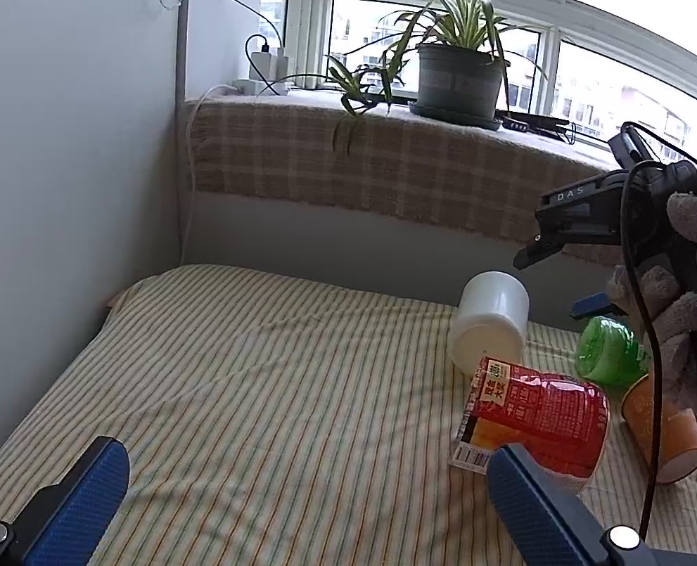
Prompt: For pixel [259, 262] and pixel [552, 121], which is farther from the camera?
Response: Pixel [552, 121].

Prompt: For pixel [98, 1] and pixel [547, 417], which is farther from the camera?
Response: Pixel [98, 1].

Prompt: For pixel [475, 141] and pixel [65, 560], which is farther from the camera?
Response: Pixel [475, 141].

Prompt: Checking: how far is pixel [43, 345] from my camera right now? Round it.
Response: About 35cm.

